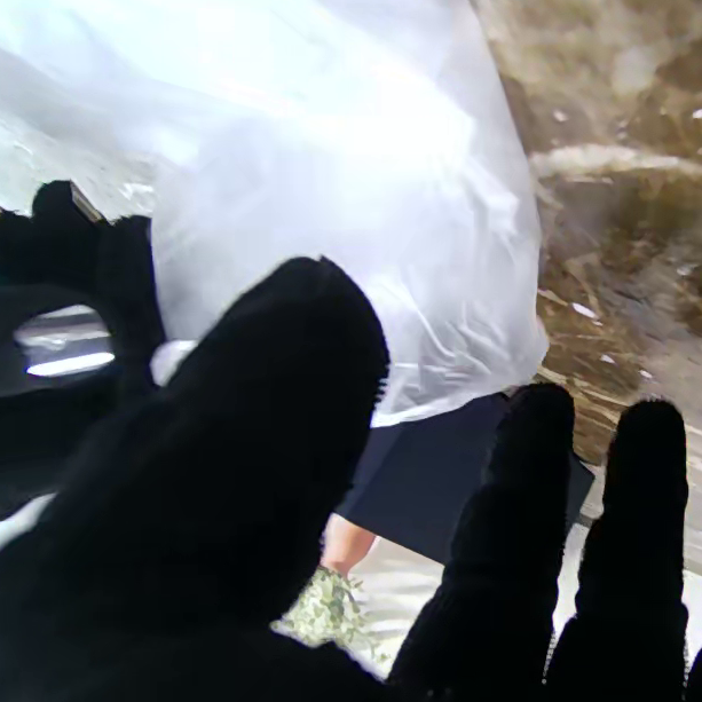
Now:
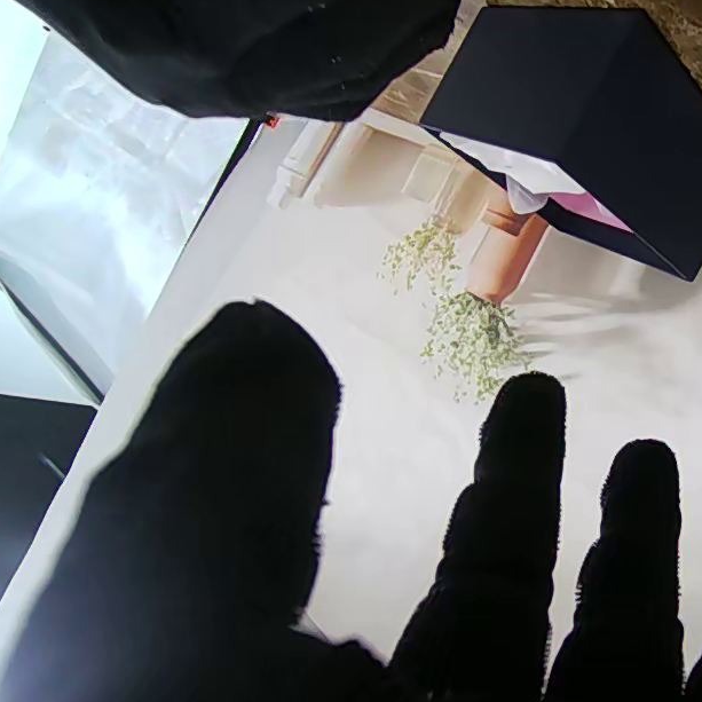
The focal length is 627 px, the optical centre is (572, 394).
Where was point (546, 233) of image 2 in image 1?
hidden
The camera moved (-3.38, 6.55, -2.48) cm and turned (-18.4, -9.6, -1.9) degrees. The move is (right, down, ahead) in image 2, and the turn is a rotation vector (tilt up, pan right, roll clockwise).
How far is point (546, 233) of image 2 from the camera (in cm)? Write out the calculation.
Same point in image 1: hidden, so can't triangulate
Depth ≈ 75.4 cm
